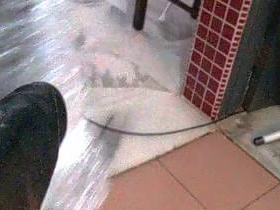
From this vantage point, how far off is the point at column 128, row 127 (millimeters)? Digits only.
1214
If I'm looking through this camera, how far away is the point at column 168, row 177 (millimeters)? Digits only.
1088
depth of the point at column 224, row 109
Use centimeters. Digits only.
127.2
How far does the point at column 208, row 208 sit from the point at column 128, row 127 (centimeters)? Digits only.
33.7
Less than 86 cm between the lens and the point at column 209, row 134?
No
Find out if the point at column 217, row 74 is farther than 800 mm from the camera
Yes
